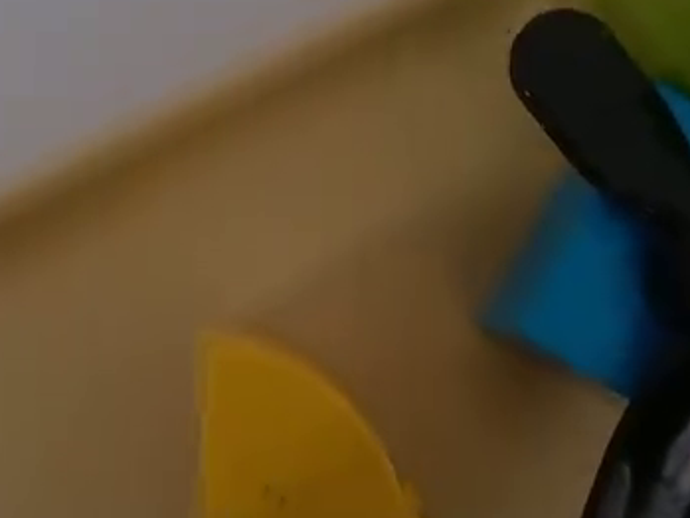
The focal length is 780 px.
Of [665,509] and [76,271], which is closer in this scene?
[665,509]

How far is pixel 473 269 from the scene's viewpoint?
10.9 cm

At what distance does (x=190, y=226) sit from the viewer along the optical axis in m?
0.106

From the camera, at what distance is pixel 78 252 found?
0.104 meters

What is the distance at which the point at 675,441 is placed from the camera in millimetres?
82

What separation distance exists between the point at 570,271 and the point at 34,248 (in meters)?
0.070

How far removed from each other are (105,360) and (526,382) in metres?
0.058

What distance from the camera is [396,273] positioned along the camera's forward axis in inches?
4.26

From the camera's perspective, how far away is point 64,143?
10.6 cm

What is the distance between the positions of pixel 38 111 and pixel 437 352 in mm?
64

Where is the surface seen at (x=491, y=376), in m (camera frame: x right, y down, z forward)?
(0.020, 0.017, 0.108)

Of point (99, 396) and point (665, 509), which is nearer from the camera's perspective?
point (665, 509)

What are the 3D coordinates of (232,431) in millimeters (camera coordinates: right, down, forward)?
(-12, 19, 82)

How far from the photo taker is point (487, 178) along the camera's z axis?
11.0 centimetres

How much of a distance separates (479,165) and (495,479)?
1.73 inches

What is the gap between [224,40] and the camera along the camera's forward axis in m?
0.108

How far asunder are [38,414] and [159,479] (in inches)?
0.75

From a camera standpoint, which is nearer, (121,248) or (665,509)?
(665,509)

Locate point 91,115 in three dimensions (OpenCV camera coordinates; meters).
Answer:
(-0.035, -0.020, 0.106)

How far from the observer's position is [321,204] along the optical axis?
0.355 feet
